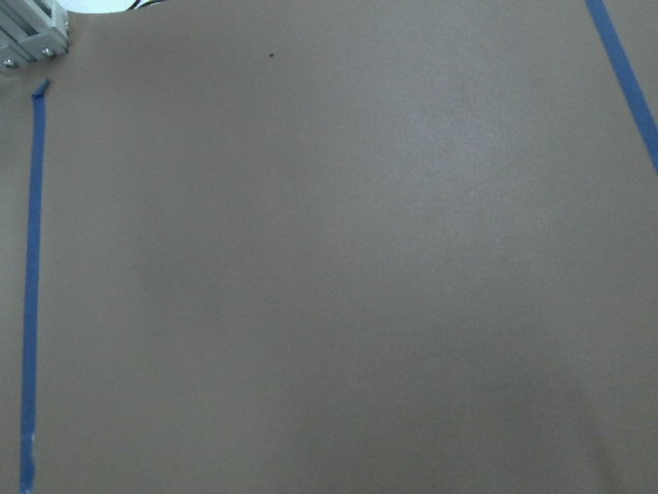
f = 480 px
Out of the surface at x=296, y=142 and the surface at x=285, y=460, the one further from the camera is the surface at x=296, y=142.
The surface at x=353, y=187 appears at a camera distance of 30 centimetres.
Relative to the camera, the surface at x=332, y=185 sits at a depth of 30 centimetres.
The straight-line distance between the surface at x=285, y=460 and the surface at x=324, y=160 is 18 centimetres.
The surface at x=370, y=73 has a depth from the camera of 32 centimetres.
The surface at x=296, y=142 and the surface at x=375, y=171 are 6 centimetres apart.
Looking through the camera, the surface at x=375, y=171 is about 30 centimetres away.
